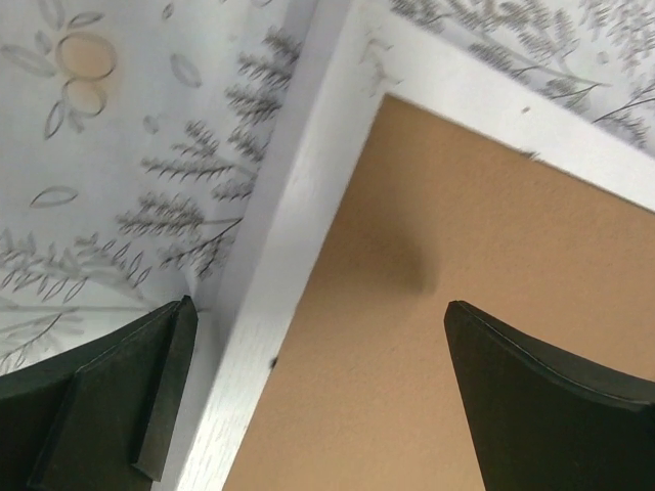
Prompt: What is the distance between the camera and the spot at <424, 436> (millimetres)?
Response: That's 206 mm.

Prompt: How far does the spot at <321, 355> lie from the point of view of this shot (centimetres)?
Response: It's roughly 16.5 cm from the lens.

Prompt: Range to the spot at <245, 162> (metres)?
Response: 0.136 m.

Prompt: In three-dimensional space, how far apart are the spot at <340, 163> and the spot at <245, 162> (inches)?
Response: They're about 1.2 in apart.

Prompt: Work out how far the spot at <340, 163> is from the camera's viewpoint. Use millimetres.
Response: 136 mm from the camera.

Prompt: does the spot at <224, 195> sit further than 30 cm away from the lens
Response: no

